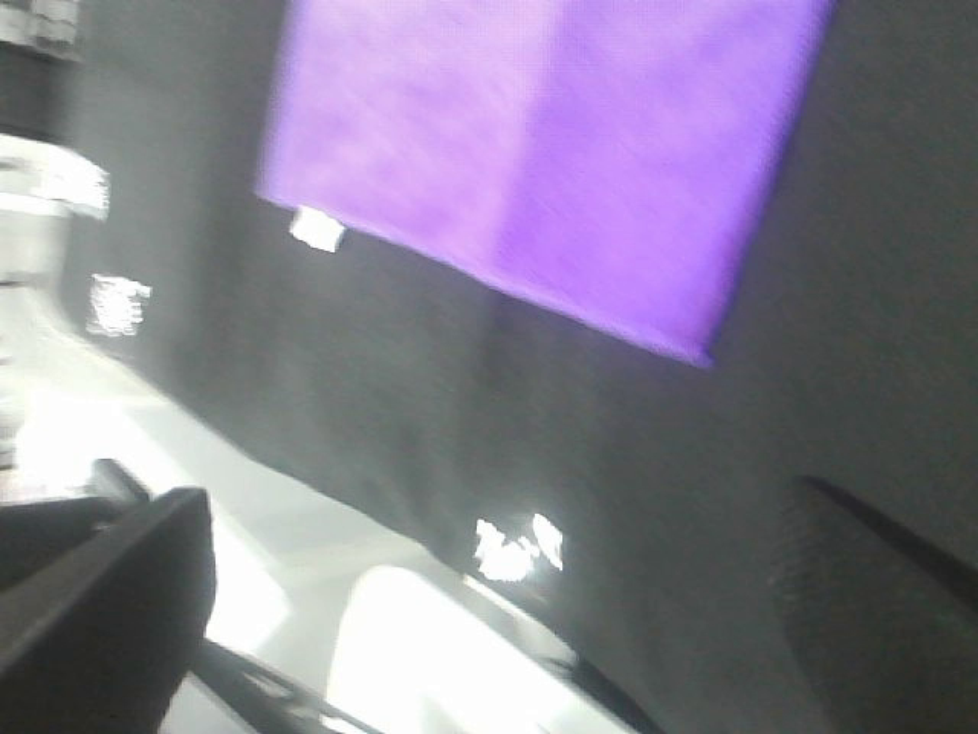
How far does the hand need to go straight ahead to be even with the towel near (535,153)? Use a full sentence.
Counting only the direction the gripper points, the towel near (535,153) is ahead of the jaw tips by 24.8 centimeters.

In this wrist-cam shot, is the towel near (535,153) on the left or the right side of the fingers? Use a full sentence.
To center on the towel near (535,153), the arm must translate right.

